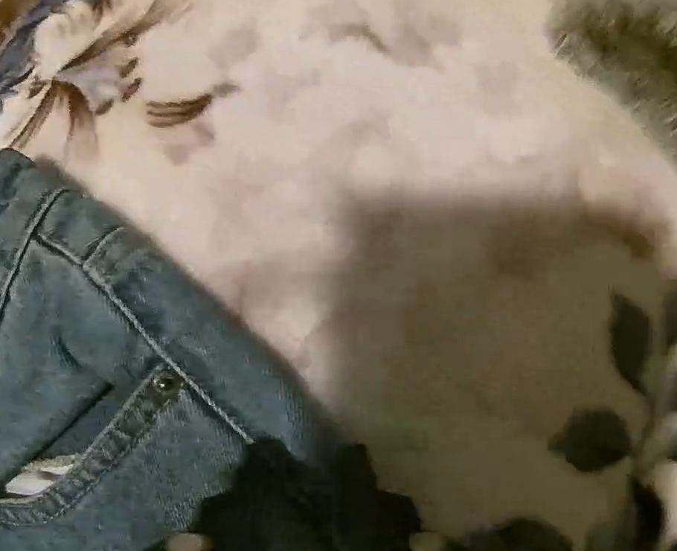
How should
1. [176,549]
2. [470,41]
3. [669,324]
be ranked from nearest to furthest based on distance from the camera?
[176,549], [669,324], [470,41]

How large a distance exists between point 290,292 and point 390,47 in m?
0.087

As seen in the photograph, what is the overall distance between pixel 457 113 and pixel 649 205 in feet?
0.216

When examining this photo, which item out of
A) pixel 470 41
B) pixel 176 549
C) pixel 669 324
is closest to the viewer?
pixel 176 549

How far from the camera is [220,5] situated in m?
0.151

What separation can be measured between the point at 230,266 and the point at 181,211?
0.026 meters

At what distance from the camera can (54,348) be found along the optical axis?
0.121 meters

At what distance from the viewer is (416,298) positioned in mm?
118

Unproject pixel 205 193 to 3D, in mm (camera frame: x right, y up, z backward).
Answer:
(-41, 26, -134)

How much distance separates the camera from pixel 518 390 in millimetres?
109

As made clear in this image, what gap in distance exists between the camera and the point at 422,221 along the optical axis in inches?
4.82

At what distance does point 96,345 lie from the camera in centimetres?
11.9

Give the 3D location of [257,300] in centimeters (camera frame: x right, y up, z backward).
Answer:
(-2.3, -0.7, -12.5)

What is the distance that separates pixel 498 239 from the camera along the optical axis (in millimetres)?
118

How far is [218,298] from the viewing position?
12.5 cm

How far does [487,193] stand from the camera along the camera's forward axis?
12.1 centimetres

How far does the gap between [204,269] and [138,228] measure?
29 millimetres

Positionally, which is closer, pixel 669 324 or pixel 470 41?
pixel 669 324

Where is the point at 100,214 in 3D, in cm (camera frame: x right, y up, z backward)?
(-7.8, 2.2, -13.3)

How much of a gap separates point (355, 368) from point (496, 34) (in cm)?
11.9

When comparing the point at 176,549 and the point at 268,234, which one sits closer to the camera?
the point at 176,549

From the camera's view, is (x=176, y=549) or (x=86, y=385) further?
(x=86, y=385)

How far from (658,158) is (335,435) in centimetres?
13.3
